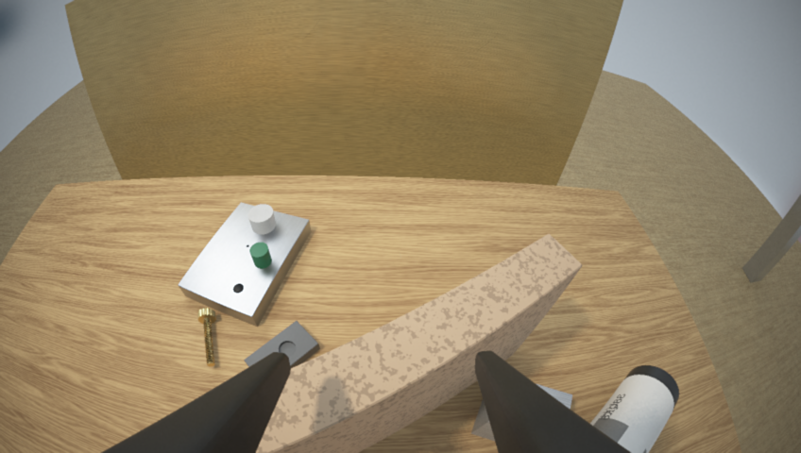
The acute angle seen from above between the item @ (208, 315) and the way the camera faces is 27 deg.
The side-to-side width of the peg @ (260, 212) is 0.03 metres.
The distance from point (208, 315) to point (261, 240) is 0.10 metres.
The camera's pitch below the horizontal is 45 deg.
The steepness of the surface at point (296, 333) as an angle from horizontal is 0 deg.
